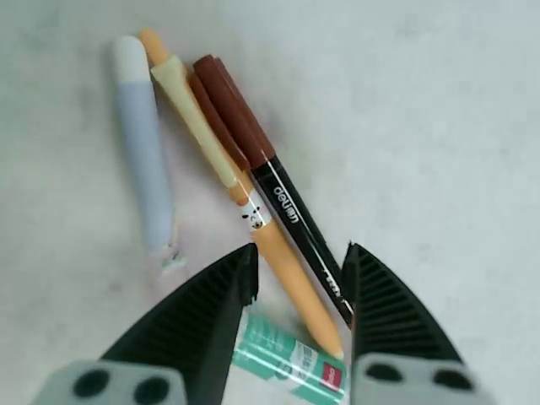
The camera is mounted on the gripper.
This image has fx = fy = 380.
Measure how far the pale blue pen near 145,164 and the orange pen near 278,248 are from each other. roughly 62 mm
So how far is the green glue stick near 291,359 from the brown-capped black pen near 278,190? roughly 75 mm
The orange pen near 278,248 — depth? roughly 159 mm
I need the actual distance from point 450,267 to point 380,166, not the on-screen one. roughly 61 mm
